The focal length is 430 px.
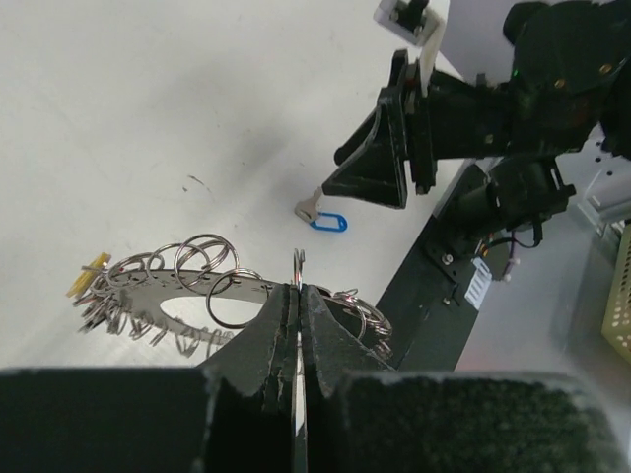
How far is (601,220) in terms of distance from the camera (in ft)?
2.552

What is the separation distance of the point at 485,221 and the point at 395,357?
0.685ft

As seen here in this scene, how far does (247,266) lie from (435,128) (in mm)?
215

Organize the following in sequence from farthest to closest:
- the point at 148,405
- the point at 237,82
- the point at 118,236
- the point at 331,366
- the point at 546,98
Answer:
the point at 237,82 → the point at 118,236 → the point at 546,98 → the point at 331,366 → the point at 148,405

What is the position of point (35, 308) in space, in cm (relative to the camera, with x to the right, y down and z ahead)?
(-21.7, 5.6, 32.3)

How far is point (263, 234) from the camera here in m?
0.441

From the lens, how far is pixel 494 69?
72.6 centimetres

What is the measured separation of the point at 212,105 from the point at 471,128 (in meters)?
0.273

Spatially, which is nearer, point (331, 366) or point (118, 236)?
point (331, 366)

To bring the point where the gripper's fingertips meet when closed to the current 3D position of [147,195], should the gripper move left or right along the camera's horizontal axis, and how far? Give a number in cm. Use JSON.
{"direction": "left", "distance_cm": 15.1}

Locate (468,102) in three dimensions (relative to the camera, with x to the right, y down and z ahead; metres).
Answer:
(0.111, -0.097, 0.313)

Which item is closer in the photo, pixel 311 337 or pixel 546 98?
pixel 311 337

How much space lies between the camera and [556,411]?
3.2 centimetres

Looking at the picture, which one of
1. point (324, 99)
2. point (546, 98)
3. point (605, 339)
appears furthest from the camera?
point (605, 339)

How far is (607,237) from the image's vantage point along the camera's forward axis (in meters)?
0.779

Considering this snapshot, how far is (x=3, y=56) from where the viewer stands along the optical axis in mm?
369

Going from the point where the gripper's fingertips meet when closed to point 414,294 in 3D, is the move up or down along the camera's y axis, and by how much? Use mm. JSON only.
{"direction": "down", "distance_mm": 49}

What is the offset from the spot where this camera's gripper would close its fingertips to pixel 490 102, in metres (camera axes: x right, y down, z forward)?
(0.130, -0.115, 0.160)

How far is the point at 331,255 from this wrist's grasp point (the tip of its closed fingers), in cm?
32.6

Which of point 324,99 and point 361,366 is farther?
point 324,99

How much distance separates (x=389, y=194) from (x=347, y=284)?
138mm

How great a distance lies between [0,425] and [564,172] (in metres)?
0.548

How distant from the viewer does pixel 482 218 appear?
54.2cm

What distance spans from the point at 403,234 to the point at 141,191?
1.015 ft

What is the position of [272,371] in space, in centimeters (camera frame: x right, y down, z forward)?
(-0.8, 2.4, 7.5)

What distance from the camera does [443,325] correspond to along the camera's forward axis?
1.706ft

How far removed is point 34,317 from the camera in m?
0.321
